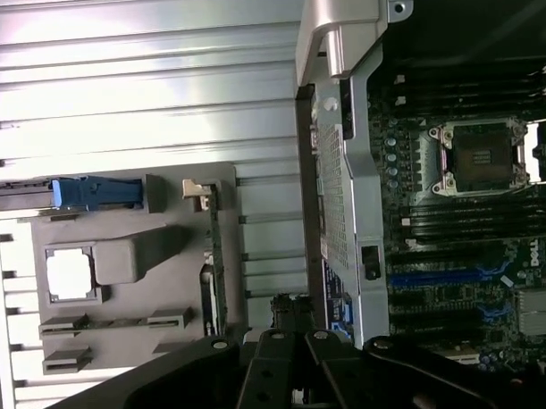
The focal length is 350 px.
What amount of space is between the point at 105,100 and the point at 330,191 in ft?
0.855

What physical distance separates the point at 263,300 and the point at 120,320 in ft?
0.490

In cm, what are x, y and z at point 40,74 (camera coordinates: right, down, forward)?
(-24.7, -13.9, 37.1)

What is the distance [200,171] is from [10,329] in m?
0.272

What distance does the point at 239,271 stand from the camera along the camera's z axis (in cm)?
36.8

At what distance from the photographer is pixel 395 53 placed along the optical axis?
0.305 m

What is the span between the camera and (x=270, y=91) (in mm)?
365

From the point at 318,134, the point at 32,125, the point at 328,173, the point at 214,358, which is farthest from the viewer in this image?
the point at 32,125

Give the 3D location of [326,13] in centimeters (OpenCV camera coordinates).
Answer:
(3.1, -10.9, 20.1)

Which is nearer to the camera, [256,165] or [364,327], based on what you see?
[364,327]

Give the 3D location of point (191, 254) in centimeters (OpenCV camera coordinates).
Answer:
(-8.5, 5.2, 36.6)

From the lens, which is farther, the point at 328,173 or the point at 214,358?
the point at 328,173

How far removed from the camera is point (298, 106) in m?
0.351

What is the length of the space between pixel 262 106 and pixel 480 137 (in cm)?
22.0

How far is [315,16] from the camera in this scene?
0.675 ft

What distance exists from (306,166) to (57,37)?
296 mm

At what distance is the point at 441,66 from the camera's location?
0.344 meters

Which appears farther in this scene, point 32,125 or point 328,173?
point 32,125

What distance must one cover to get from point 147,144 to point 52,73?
0.127 meters

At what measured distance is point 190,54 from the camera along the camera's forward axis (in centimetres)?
36.6

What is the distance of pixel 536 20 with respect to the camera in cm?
26.1

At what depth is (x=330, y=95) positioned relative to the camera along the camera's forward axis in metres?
0.215

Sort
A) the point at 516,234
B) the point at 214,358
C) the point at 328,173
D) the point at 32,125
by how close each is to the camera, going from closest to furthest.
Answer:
the point at 214,358 → the point at 328,173 → the point at 516,234 → the point at 32,125
